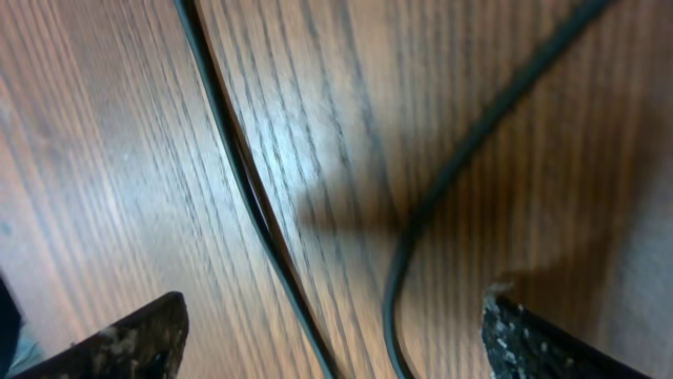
(1) Give the depth of pixel [353, 240] relative to the camera.
Solution: 0.108 m
(2) Distance between pixel [634, 82] and pixel [143, 232] please
Solution: 0.171 m
(3) Determine the distance from pixel [19, 55] to pixel [24, 298].
Solution: 0.164 m
(4) Is pixel [24, 298] at less than 0.4 m from the camera?
Solution: Yes
(5) what depth is pixel [19, 55] at
Solution: 0.143 m
